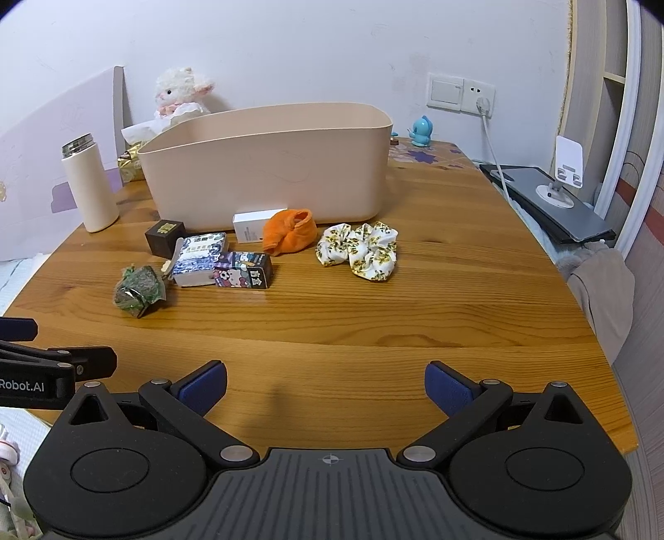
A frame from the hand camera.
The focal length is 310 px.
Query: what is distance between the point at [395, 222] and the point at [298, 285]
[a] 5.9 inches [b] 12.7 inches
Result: a
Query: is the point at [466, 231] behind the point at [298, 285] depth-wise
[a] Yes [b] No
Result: a
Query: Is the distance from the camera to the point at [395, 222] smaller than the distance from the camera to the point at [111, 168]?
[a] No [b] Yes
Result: b
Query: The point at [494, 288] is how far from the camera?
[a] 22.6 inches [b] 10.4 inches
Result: b
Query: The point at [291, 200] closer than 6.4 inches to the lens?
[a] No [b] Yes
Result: a
